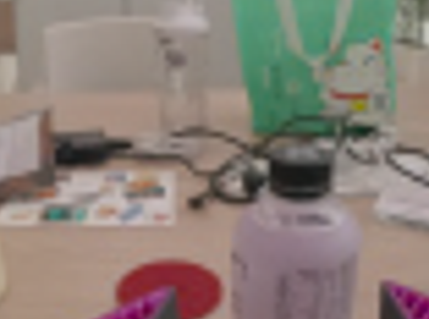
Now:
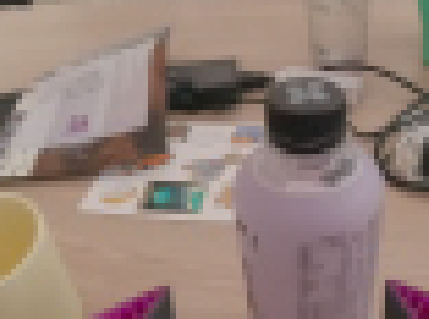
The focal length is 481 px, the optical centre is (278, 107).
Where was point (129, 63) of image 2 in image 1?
[21, 130]
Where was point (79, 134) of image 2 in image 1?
out of view
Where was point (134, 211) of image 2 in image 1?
[35, 223]
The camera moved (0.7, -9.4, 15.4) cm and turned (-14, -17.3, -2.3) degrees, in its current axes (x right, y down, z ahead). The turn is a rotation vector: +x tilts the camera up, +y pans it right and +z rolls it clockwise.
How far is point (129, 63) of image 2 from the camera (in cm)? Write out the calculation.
Match in image 1: (21, 130)
Lens distortion: too large to triangulate
Depth by eye ≈ 56.4 cm
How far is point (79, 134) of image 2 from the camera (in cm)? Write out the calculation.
Match in image 1: out of view, so can't triangulate
Depth by eye ≈ 47.0 cm
